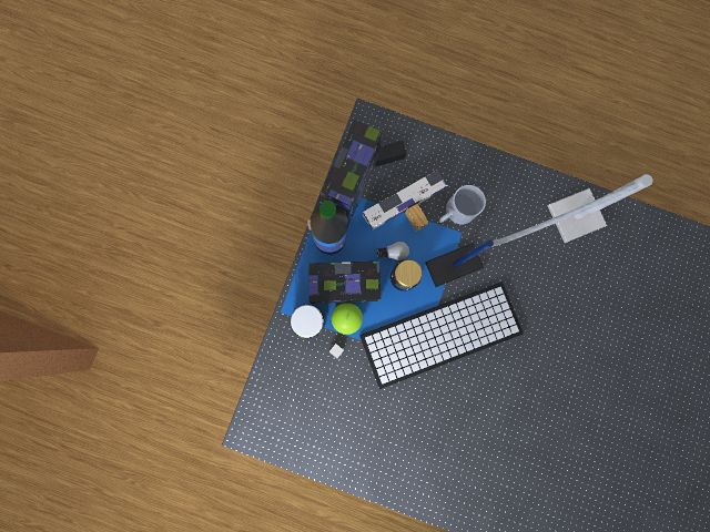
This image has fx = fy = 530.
(1) camera to the block near (x=391, y=153) distance pls
Use a full sentence.
Solution: The camera sees the block near (x=391, y=153) at a depth of 4.1ft.
(2) Compute the depth of the point at (x=334, y=323) in camera coordinates. Use a full sentence.
Solution: From the viewpoint of this photo, the point at (x=334, y=323) is 3.9ft away.
(3) Okay, the point at (x=276, y=277) versus the jar near (x=307, y=321): which one's closer to the camera? Use a full sentence.
Solution: Between the point at (x=276, y=277) and the jar near (x=307, y=321), the lens is nearest to the jar near (x=307, y=321).
(4) depth from camera for the box near (x=404, y=200)
Use a full sentence.
Solution: From the look of it, the box near (x=404, y=200) is 4.1ft from the camera.
(5) Give the 3D distance separating the point at (x=334, y=323) and the keyboard near (x=440, y=335). Use a full sentence.
Solution: The keyboard near (x=440, y=335) lies at a distance from the point at (x=334, y=323) of about 0.8ft.
